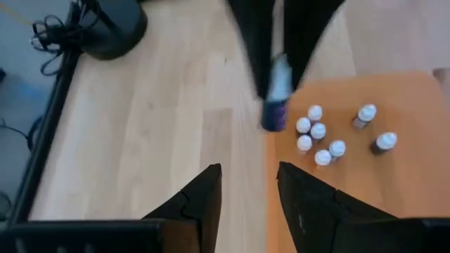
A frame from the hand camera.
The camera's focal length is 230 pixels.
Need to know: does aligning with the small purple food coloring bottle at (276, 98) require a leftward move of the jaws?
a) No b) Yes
a
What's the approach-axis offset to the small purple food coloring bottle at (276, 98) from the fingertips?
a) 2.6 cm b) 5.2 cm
b
